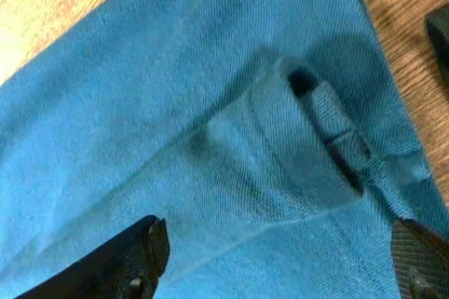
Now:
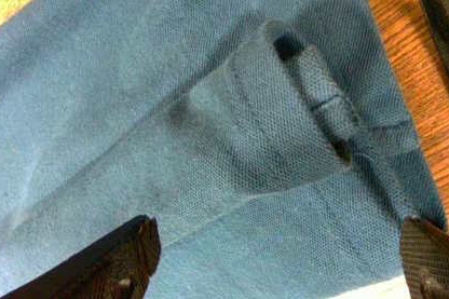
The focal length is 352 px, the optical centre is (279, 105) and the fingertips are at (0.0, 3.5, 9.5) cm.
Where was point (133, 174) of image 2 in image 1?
[155, 201]
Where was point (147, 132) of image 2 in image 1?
[168, 161]
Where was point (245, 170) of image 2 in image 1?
[263, 199]
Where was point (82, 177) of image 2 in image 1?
[106, 203]
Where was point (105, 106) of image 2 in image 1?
[127, 135]
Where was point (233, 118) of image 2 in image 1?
[251, 150]
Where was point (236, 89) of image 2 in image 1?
[253, 123]
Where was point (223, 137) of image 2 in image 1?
[242, 168]
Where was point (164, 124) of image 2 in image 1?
[184, 154]
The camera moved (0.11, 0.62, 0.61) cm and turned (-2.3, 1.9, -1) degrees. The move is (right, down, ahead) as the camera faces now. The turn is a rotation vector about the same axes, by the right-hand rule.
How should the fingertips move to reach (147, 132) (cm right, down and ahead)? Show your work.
Same point in image 1: (168, 161)
Lens distortion: small
Corrected for the turn = (168, 161) rotated by (2.3, -1.9, 1) degrees = (155, 145)
Parallax in y = 145 - 132 = 13 px
Pixels from centre = 145 - 105 = 40 px
Depth = (focal length · move down - pixels from centre · move ahead) / parallax = (352 · 0.62 - 40 · 0.61) / 13 = (218.24 - 24.4) / 13 = 193.84 / 13 = 14.9 cm
Right of the camera = (x - centre x) · depth / focal length = (147 - 279) · 14.9 / 352 = -5.6 cm
Down from the camera = (y - centre y) · depth / focal length = (132 - 105) · 14.9 / 352 = 1.1 cm
From the fingertips = (right, down, depth) - fingertips = (-5.6, 1.1, 14.9) - (0.0, 3.5, 9.5) = (-5.6, -2.4, 5.4) cm
Would the fingertips close on that exact spot? no
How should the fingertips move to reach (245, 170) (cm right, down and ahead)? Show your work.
Same point in image 1: (263, 199)
Lens distortion: small
Corrected for the turn = (263, 199) rotated by (2.3, -1.9, 1) degrees = (250, 184)
Parallax in y = 184 - 170 = 14 px
Pixels from centre = 184 - 105 = 79 px
Depth = (focal length · move down - pixels from centre · move ahead) / parallax = (352 · 0.62 - 79 · 0.61) / 14 = (218.24 - 48.19) / 14 = 170.05 / 14 = 12.1 cm
Right of the camera = (x - centre x) · depth / focal length = (245 - 279) · 12.1 / 352 = -1.2 cm
Down from the camera = (y - centre y) · depth / focal length = (170 - 105) · 12.1 / 352 = 2.2 cm
From the fingertips = (right, down, depth) - fingertips = (-1.2, 2.2, 12.1) - (0.0, 3.5, 9.5) = (-1.2, -1.3, 2.6) cm
Would the fingertips close on that exact spot? no
